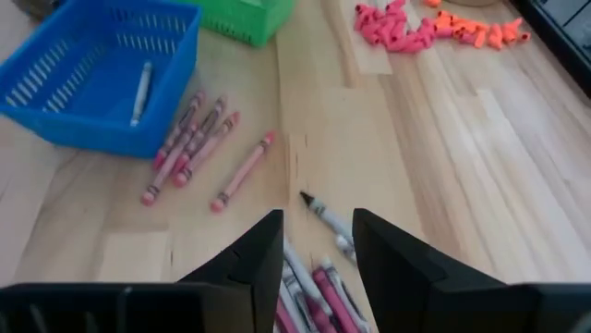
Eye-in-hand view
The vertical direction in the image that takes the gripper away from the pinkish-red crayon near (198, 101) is down.
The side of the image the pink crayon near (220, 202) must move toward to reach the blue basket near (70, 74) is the left.
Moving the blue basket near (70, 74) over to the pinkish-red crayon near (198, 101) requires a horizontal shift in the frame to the right.
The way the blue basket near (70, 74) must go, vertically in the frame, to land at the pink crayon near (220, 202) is down.
